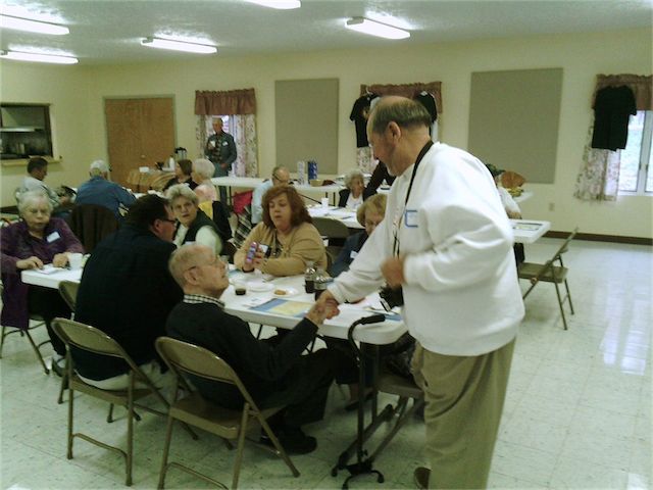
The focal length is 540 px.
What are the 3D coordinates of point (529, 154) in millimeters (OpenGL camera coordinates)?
(2844, 1268, -7629)

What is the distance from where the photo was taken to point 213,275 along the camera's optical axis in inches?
83.0

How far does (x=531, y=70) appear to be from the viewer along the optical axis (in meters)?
7.43

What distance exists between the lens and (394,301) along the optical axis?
1944mm

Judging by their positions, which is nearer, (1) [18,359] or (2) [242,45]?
(1) [18,359]

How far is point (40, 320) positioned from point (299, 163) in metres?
4.85

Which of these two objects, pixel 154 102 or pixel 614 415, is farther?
pixel 154 102

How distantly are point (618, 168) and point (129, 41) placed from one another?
717 centimetres

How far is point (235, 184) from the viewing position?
798 cm

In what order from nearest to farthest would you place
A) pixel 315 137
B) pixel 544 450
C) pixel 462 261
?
pixel 462 261
pixel 544 450
pixel 315 137

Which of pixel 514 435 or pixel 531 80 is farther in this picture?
pixel 531 80

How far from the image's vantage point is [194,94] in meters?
10.3

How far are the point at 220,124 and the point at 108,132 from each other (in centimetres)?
361

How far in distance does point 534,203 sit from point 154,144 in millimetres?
7325

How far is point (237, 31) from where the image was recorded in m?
7.12

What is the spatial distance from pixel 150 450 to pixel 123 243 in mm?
995

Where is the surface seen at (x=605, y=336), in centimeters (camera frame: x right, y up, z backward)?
(203, -66, -394)

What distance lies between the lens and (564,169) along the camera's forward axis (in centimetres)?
751

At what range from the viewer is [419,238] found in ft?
5.56

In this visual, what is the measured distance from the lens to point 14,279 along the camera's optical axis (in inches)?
130

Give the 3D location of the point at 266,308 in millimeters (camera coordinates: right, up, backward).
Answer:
(-271, -290, -2471)

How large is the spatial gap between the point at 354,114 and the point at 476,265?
740cm

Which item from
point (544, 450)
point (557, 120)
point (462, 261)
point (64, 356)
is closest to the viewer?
point (462, 261)
